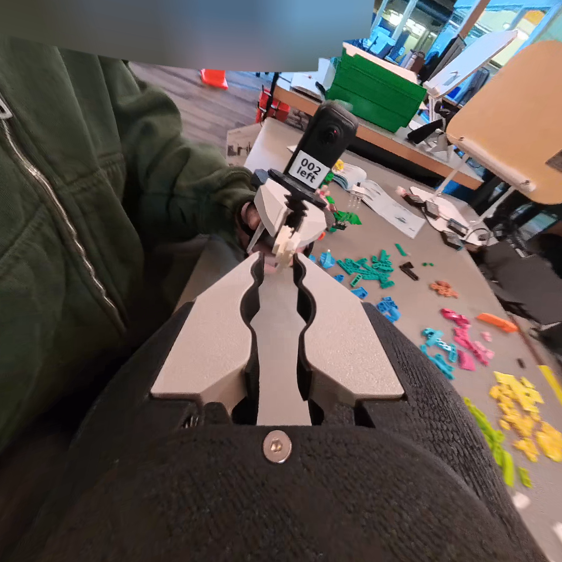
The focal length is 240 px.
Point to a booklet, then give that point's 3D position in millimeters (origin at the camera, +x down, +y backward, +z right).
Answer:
(382,203), at (-195, -614, 256)

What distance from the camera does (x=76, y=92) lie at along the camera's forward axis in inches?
8.52

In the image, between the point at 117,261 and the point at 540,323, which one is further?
the point at 540,323

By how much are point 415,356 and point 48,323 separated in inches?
9.64

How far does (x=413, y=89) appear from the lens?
0.718 m

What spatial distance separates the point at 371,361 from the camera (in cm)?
7.3

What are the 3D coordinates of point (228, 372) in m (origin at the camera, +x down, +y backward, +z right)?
(0.026, -0.070, -0.015)

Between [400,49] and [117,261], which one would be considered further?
[400,49]

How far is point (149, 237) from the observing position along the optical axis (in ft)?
1.149

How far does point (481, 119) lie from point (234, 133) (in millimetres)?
802

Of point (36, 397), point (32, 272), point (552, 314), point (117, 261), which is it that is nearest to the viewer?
point (32, 272)

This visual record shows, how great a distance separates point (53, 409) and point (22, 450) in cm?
3.8

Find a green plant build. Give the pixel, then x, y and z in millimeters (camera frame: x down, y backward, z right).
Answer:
(344,219), at (-105, -412, 108)

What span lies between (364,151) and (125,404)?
0.945 m

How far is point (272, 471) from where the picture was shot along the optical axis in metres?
0.047

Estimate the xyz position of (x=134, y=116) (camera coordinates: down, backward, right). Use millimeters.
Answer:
(-198, -291, -177)

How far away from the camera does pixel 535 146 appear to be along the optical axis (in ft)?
1.760

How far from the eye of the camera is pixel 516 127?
560 millimetres

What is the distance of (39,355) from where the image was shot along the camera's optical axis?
7.16 inches
